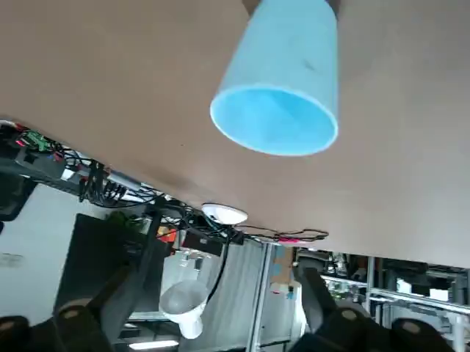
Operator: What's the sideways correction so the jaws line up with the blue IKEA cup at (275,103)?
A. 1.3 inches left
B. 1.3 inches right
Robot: B
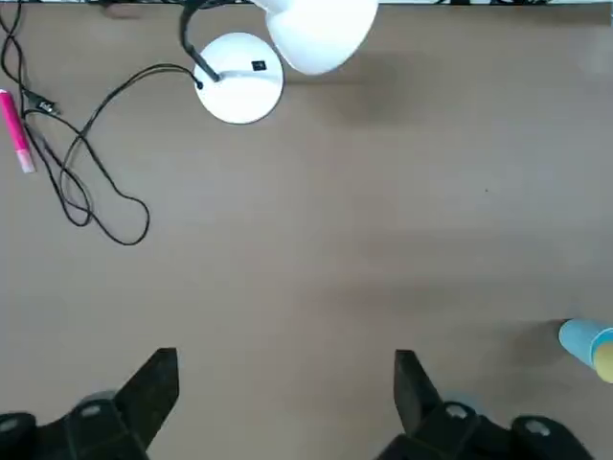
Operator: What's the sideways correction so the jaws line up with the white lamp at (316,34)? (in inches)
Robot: 0.5 inches right
